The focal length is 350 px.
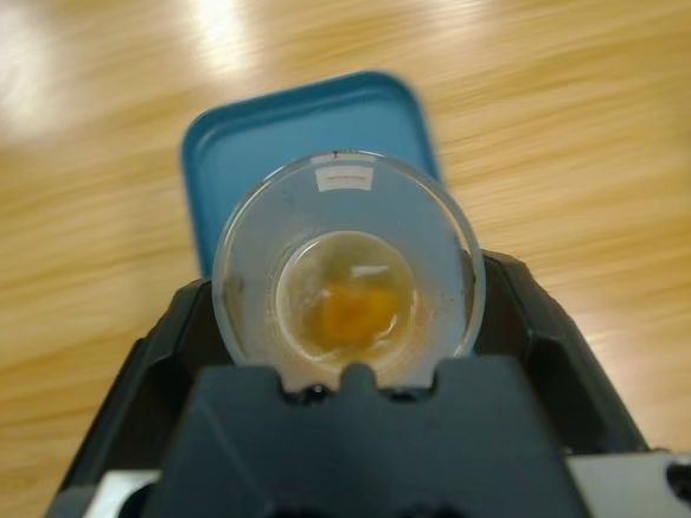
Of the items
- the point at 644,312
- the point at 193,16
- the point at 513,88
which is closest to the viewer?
the point at 644,312

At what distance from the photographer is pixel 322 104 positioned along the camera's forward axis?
10.22 inches

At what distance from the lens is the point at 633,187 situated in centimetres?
23.2

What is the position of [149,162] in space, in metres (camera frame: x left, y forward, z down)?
(0.143, 0.266, -0.070)

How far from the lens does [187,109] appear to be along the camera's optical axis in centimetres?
27.1

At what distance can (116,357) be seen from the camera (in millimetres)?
243

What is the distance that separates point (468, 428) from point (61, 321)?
304 mm

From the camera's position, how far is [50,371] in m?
0.246

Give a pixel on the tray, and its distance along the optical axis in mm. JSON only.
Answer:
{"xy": [306, 120], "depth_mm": 260}

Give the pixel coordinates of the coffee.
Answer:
(352, 315)

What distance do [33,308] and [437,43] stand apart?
1.149ft

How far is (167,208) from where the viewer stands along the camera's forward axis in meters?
0.259

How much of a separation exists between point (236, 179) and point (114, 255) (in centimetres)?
10.4

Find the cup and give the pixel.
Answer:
(349, 211)

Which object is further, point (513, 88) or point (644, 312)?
point (513, 88)

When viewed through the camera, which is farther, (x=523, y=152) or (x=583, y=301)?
(x=523, y=152)

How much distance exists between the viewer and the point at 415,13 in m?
0.269

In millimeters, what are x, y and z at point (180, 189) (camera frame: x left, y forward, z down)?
(119, 260, -50)

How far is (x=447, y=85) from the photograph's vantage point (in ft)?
0.842
